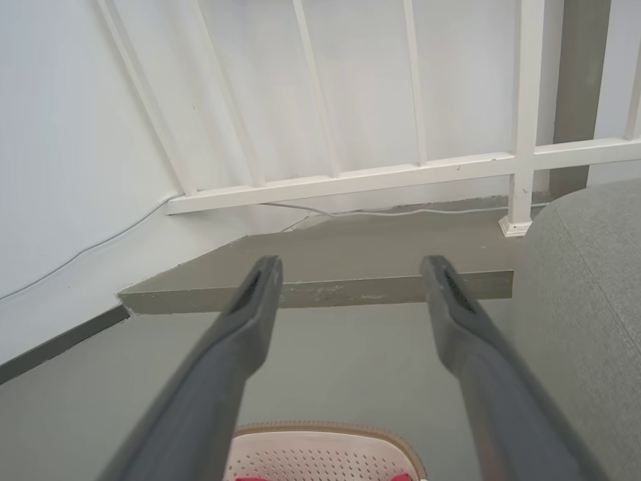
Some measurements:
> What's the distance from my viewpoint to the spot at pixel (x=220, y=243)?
Depth: 107.2 centimeters.
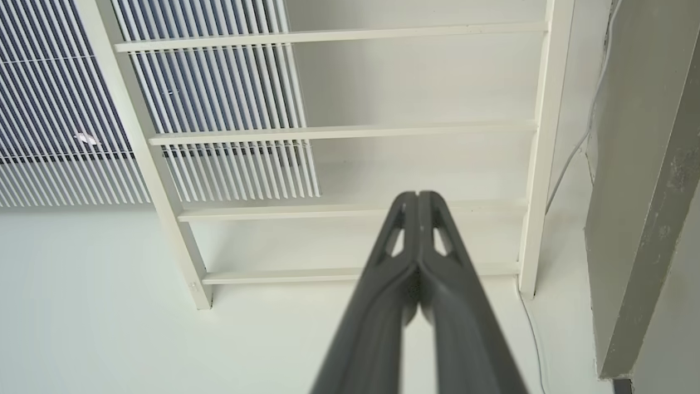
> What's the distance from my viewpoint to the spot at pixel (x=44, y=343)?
Depth: 120.8 centimeters.
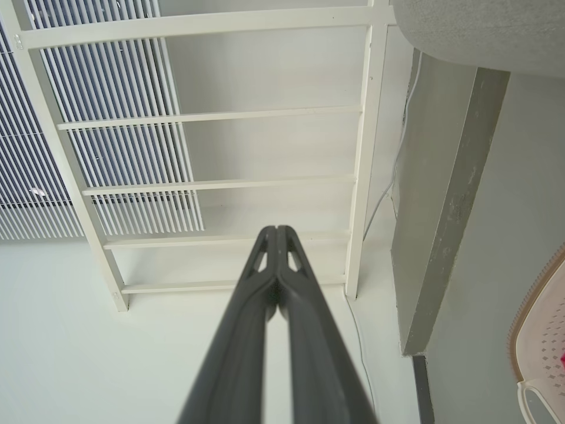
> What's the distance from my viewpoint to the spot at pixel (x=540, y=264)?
Depth: 54.3 centimeters.
